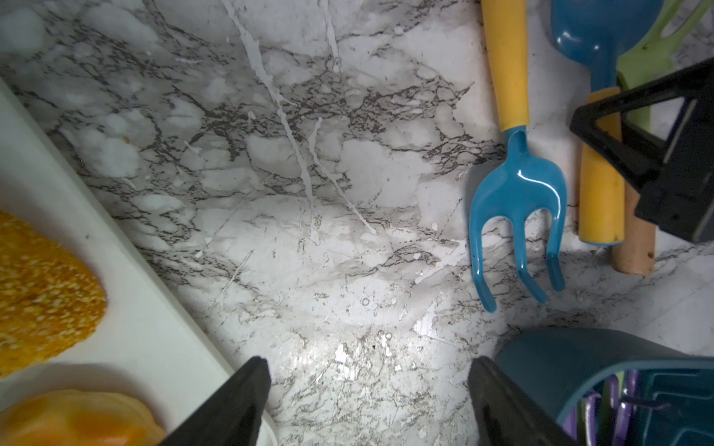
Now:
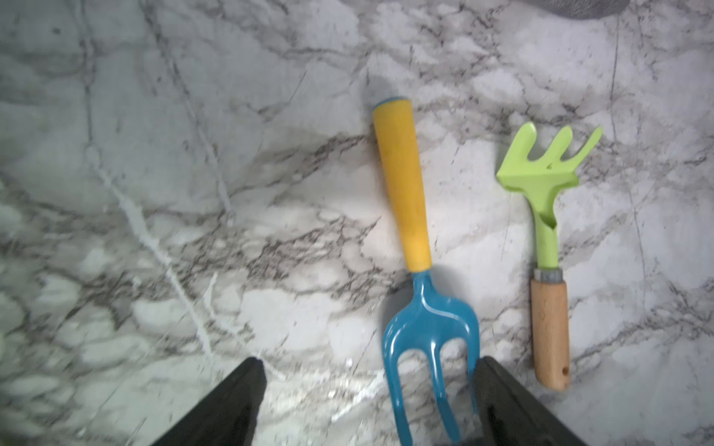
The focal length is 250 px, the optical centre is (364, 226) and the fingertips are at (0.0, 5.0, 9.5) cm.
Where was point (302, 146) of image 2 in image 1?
out of view
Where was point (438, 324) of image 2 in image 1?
[526, 191]
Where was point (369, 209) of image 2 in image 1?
[463, 73]
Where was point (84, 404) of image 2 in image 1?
[202, 228]
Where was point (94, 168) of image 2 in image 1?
out of view
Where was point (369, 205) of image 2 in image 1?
[464, 68]
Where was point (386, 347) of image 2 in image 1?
[471, 212]
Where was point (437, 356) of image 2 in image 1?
[522, 226]
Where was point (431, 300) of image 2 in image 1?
[522, 165]
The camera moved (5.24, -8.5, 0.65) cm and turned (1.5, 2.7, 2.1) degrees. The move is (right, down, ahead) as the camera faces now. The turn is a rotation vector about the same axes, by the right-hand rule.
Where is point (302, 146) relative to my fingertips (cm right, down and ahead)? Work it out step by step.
In image 1: out of view, so can't triangulate
Estimated depth ≈ 15.5 cm
Right of the camera ≈ -3.8 cm
Down from the camera ≈ -4.7 cm
From the fingertips = (right, down, depth) − fingertips = (-3.8, -4.7, 15.5) − (0.0, 5.0, 9.5) = (-3.8, -9.7, 6.0) cm
Is that point where the fingertips would close? no
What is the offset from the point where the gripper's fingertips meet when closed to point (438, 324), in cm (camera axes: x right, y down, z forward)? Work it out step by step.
In image 1: (526, 191)
Lens distortion: small
With the camera's turn undone = (526, 191) rotated by (-1.5, -2.7, -2.1) degrees = (508, 193)
Disparity in y = 193 − 324 = -131 px
Pixels from centre = 193 − 226 = -33 px
Depth = (focal length × move down − pixels from centre × move ahead) / disparity = (250 × (-8.5) − (-33) × 0.65) / (-131) = (-2125 − (-21.45)) / (-131) = -2103.55 / (-131) = 16.1 cm
Right of the camera ≈ 4.7 cm
Down from the camera ≈ 5.8 cm
From the fingertips = (right, down, depth) − fingertips = (4.7, 5.8, 16.1) − (0.0, 5.0, 9.5) = (4.7, 0.8, 6.6) cm
Is that point where the fingertips would close? no
